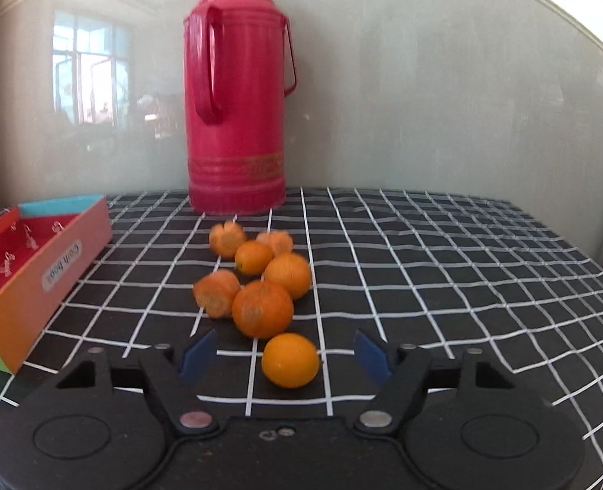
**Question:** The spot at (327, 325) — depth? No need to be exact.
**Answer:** The depth is 22 centimeters.

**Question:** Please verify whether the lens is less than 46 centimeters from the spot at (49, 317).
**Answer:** yes

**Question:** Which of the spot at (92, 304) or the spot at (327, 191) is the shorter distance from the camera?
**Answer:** The spot at (92, 304) is nearer.

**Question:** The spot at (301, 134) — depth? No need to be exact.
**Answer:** It's 50 centimeters away.

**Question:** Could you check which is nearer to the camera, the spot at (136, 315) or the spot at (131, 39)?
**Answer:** That's the spot at (136, 315).

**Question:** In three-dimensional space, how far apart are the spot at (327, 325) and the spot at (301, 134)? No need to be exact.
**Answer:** That's roughly 37 centimeters.

